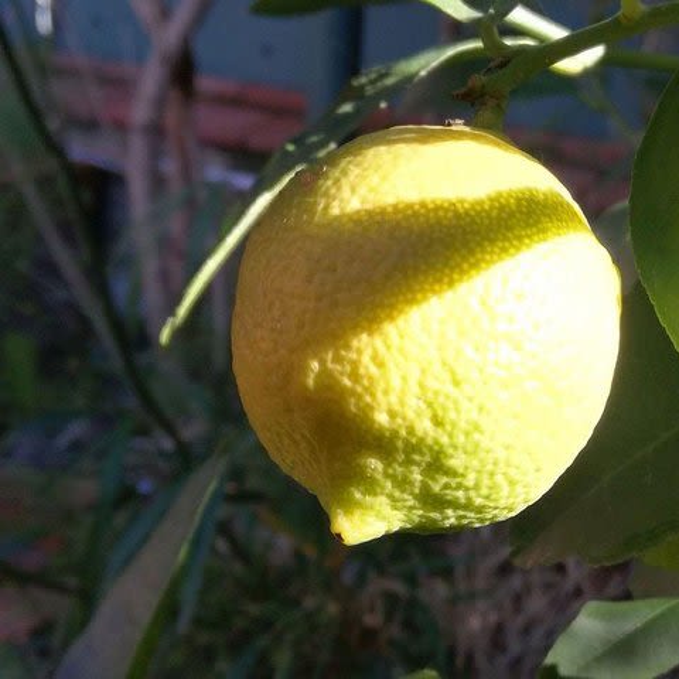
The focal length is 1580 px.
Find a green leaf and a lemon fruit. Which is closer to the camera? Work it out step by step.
Green leaf: pixel (313, 150), depth: about 31.1 cm
Lemon fruit: pixel (425, 330), depth: about 25.8 cm
Depths: 25.8 < 31.1
Closer to the camera: lemon fruit
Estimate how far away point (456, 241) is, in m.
0.260
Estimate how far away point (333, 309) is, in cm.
25.7
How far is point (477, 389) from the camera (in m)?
0.257
